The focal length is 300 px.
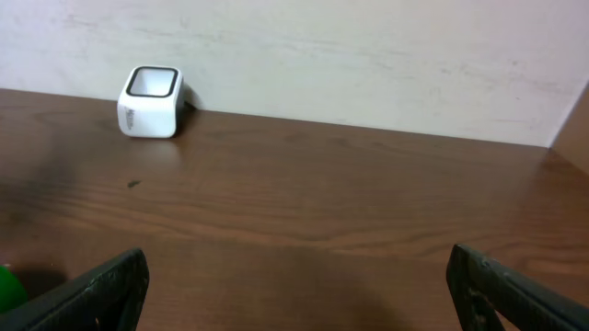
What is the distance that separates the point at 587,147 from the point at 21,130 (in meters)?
0.98

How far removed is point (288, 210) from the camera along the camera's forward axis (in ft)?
1.21

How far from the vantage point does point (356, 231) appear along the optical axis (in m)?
0.35

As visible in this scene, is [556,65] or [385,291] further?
[556,65]

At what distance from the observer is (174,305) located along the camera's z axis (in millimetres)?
249

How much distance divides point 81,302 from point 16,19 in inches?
27.85

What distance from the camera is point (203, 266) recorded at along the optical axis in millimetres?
286

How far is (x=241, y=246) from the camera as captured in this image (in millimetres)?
311

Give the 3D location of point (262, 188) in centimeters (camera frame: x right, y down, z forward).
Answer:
(-3.9, 3.3, 39.9)

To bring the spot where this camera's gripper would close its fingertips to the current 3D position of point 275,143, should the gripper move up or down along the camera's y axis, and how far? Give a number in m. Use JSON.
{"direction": "up", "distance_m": 0.070}

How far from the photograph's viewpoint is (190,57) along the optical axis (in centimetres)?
55.4

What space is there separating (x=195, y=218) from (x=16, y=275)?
0.16m

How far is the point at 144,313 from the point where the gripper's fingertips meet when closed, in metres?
0.21

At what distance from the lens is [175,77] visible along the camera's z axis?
0.51 meters

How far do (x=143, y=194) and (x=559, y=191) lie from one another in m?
0.63

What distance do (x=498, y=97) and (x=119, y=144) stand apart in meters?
0.68

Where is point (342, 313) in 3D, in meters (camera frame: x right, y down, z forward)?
(0.044, 0.130, 0.259)

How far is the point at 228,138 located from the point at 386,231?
29.9 cm

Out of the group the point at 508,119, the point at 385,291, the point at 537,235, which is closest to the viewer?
the point at 385,291

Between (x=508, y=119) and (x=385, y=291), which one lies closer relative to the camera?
(x=385, y=291)

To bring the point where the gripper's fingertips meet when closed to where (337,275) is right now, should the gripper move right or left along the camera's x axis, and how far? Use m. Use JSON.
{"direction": "right", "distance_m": 0.045}

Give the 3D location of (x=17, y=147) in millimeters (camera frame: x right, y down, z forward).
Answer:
(-392, -24, 423)

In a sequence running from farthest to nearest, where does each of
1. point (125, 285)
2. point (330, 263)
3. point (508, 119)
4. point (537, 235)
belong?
point (508, 119)
point (537, 235)
point (330, 263)
point (125, 285)

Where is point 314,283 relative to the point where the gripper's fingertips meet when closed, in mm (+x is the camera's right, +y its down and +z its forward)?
(21, 78, 187)

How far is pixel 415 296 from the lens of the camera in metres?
0.28

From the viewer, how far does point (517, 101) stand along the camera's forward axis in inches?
22.63

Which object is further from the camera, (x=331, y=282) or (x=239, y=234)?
(x=239, y=234)
